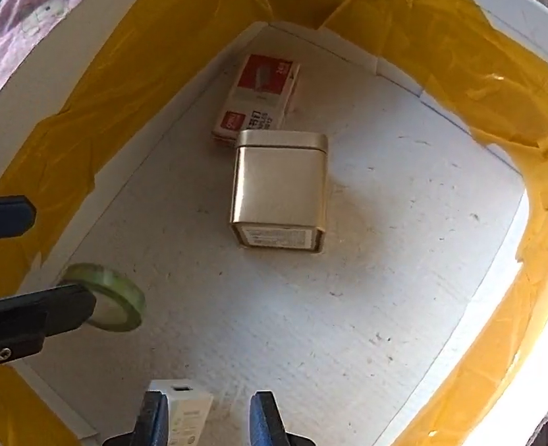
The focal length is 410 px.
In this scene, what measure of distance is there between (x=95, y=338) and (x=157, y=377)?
4.7 centimetres

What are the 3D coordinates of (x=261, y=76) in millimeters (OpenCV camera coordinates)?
(-5, -96, 253)

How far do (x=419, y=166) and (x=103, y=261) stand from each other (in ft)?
0.672

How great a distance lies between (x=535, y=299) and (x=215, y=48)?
23.5cm

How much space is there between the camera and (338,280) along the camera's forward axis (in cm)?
22.4

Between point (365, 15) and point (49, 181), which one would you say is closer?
point (49, 181)

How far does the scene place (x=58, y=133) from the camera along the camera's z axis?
18.3cm

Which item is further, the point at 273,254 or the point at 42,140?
the point at 273,254

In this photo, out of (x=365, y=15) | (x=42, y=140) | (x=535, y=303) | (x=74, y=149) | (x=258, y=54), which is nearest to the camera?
(x=535, y=303)

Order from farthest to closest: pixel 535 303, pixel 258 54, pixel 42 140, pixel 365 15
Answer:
pixel 258 54
pixel 365 15
pixel 42 140
pixel 535 303

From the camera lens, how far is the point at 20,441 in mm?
139

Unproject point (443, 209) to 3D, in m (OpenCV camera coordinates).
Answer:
(0.104, -0.012, 0.234)

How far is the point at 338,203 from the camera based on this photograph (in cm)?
23.8

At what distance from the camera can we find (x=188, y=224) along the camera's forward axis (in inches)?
9.41

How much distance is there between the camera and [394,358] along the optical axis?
20.8 cm

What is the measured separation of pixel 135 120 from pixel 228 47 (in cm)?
8.8

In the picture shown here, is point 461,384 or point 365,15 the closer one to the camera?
point 461,384

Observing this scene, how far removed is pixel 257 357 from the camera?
0.697 ft

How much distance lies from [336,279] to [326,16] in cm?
16.8

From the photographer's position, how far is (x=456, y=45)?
196mm

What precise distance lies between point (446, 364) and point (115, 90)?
0.769ft

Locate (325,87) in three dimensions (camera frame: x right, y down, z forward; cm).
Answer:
(3.7, -9.2, 26.4)

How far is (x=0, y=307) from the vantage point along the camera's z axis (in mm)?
97
